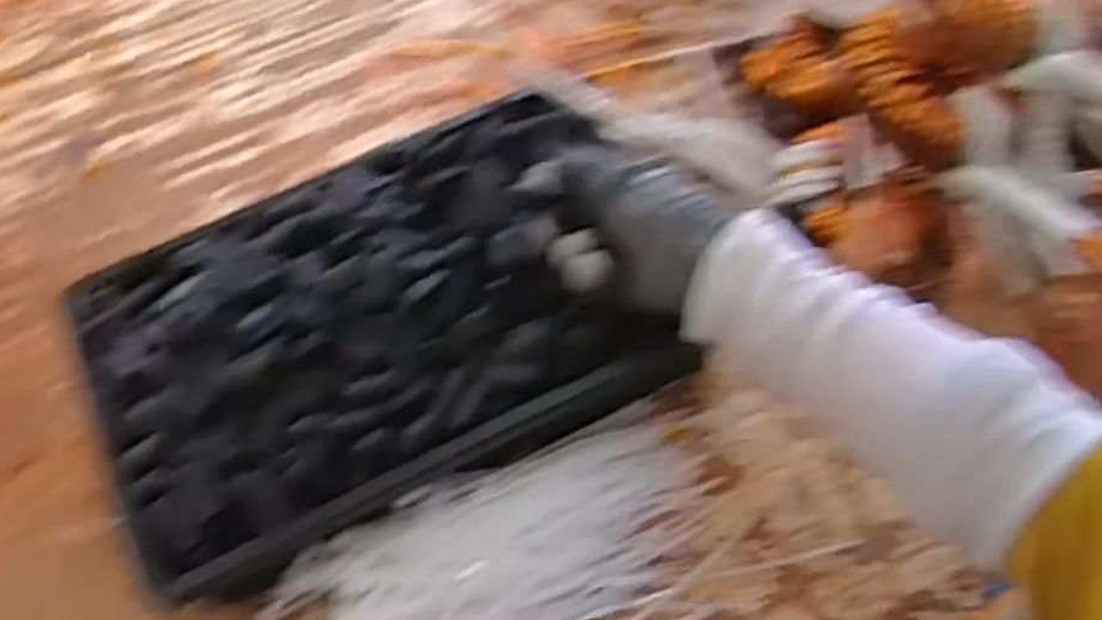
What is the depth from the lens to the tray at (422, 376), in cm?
58.1
